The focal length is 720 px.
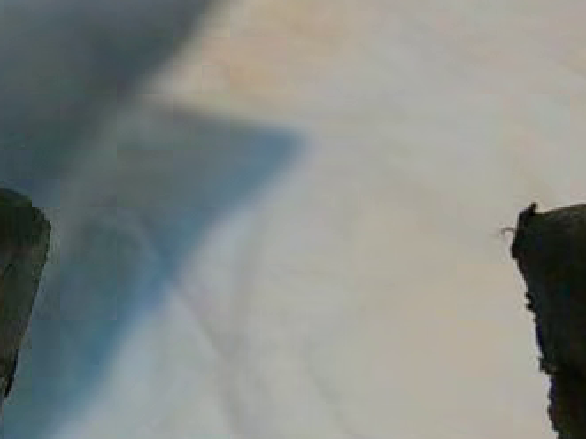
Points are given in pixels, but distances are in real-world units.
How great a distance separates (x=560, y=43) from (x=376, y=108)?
9.7 cm

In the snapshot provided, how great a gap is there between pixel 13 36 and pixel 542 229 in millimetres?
198

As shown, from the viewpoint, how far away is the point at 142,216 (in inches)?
13.85

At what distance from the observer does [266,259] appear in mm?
318

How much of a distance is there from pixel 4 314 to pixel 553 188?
266 millimetres

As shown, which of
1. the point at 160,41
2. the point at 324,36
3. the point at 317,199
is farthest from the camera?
the point at 324,36

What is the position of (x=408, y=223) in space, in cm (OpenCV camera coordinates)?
(4.8, 0.2, 31.3)

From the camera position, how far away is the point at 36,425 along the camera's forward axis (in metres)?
0.287

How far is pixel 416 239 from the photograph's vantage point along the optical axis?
12.05 inches

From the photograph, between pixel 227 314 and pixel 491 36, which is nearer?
pixel 227 314

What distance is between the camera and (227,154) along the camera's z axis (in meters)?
0.368

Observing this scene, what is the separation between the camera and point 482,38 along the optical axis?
1.255ft

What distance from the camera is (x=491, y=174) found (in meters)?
0.321

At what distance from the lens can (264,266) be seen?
0.315 meters

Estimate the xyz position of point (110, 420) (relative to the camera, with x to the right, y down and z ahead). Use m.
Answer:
(-0.072, 0.079, 0.282)

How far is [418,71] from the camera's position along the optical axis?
0.376 meters

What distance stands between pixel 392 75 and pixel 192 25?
13.5cm

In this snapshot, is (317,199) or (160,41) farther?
(317,199)

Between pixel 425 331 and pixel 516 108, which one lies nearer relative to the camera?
pixel 425 331

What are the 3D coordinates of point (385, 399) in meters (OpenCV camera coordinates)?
(0.032, 0.064, 0.264)

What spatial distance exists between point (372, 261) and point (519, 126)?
0.318 ft

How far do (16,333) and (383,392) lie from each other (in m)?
0.194

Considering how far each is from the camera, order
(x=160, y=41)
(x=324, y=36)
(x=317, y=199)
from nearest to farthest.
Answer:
(x=160, y=41), (x=317, y=199), (x=324, y=36)
